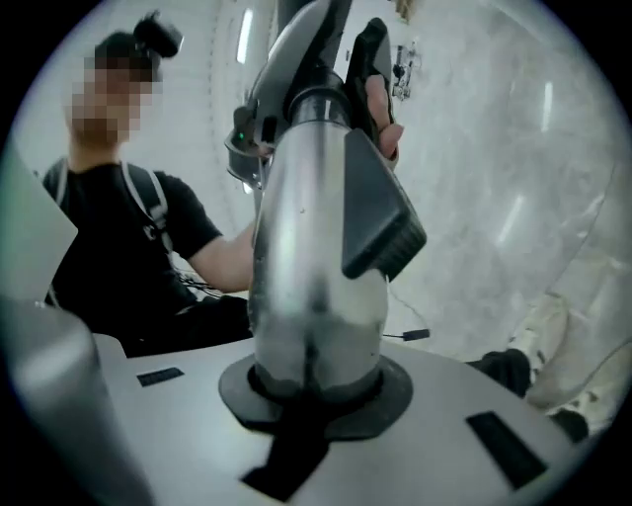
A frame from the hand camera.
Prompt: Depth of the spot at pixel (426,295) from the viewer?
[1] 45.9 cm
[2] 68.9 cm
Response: 2

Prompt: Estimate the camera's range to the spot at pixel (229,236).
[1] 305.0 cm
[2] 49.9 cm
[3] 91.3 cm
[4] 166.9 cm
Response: 1

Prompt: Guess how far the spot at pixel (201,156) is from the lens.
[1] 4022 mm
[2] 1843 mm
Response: 2

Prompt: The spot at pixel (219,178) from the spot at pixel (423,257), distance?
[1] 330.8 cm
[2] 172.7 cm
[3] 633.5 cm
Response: 1

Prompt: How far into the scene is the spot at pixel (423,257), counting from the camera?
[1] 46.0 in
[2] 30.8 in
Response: 2

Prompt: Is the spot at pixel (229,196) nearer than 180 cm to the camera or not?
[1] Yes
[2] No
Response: 2

